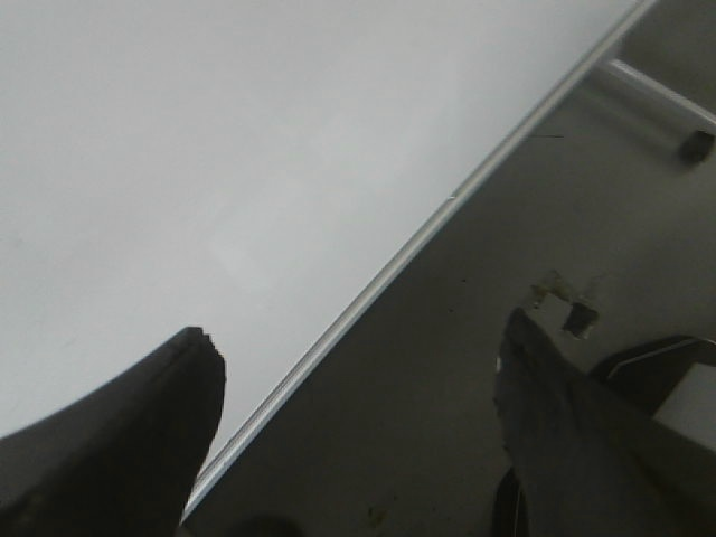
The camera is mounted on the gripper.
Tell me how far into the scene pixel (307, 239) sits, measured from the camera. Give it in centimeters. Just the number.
40.4

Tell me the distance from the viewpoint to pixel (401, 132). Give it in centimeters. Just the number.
41.7

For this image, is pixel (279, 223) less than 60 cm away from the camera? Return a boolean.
true

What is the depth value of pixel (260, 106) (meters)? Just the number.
0.346

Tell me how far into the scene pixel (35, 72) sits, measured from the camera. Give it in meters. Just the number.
0.276

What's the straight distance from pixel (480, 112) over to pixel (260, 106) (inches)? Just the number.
7.8

